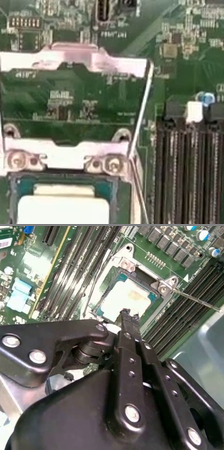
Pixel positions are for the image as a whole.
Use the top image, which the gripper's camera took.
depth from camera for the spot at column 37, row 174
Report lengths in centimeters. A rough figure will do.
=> 21 cm.
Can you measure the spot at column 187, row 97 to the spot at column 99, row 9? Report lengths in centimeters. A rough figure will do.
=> 6 cm.
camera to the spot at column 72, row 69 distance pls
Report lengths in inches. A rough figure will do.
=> 8 in.
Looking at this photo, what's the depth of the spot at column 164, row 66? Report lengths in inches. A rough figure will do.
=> 9 in.
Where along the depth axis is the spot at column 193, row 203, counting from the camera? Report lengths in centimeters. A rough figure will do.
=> 22 cm.
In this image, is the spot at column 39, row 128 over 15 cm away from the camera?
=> Yes.
